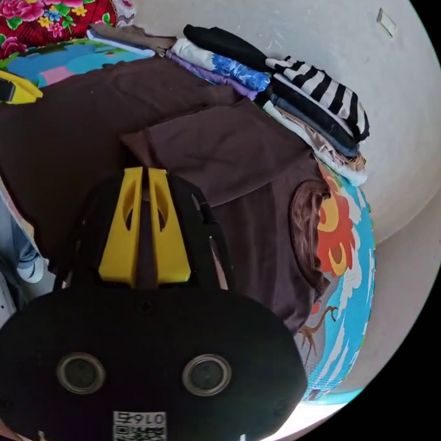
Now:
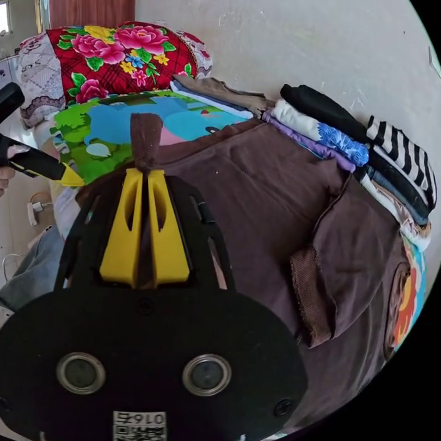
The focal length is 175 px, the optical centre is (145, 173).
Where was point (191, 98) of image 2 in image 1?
[103, 43]
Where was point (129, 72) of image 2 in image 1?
[46, 26]
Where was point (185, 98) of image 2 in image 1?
[97, 43]
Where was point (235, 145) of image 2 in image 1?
[121, 73]
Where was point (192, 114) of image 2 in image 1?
[97, 55]
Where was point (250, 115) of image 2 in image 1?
[152, 53]
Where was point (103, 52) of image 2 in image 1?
[24, 11]
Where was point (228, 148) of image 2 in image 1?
[112, 75]
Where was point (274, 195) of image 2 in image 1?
[139, 104]
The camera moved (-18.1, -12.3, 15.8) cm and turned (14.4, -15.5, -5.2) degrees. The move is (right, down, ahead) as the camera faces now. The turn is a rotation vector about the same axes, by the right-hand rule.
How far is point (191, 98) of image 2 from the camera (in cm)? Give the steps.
In image 1: (103, 43)
Lens distortion: too large to triangulate
Depth ≈ 89.6 cm
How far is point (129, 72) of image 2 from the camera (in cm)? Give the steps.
In image 1: (46, 26)
Lens distortion: too large to triangulate
Depth ≈ 84.9 cm
